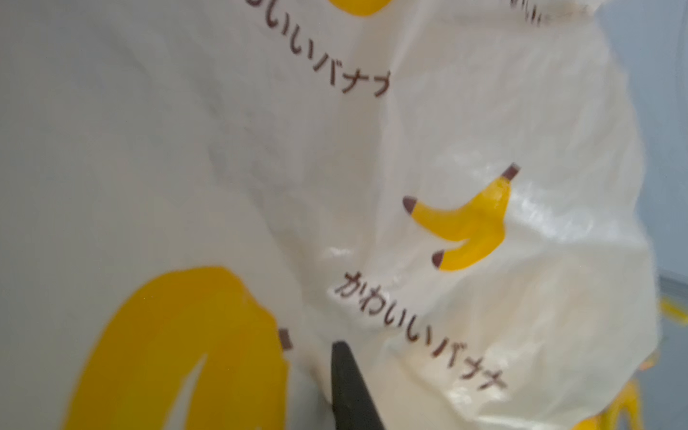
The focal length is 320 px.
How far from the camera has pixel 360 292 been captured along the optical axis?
11.8cm

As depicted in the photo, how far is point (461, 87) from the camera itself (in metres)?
0.12

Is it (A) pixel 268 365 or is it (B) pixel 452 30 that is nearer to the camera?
(A) pixel 268 365

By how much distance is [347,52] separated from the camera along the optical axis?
105mm

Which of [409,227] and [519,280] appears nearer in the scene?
[409,227]

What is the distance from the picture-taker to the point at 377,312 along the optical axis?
123mm

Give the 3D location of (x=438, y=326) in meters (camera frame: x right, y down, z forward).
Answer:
(0.038, 0.043, 0.141)

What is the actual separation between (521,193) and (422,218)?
0.147ft

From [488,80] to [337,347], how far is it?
10.6 cm

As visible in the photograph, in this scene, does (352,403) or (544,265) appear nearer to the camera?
(352,403)

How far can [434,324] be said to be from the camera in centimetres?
14.0

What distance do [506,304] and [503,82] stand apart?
0.09 metres

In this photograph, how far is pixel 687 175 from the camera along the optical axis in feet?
1.38

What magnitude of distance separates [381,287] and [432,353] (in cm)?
3.9

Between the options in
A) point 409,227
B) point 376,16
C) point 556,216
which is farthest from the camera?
point 556,216

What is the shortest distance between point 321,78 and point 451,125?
0.173 ft

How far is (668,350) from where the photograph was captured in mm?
688

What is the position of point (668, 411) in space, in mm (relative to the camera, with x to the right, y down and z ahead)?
(564, 317, 652)

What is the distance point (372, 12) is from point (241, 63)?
4.9 centimetres

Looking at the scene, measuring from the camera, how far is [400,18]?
0.358 ft

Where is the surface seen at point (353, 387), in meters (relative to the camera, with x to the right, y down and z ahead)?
(0.002, 0.038, 0.080)

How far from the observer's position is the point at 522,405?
0.16 metres

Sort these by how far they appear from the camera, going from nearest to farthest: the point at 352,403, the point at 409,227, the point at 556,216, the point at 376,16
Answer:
the point at 352,403 → the point at 376,16 → the point at 409,227 → the point at 556,216
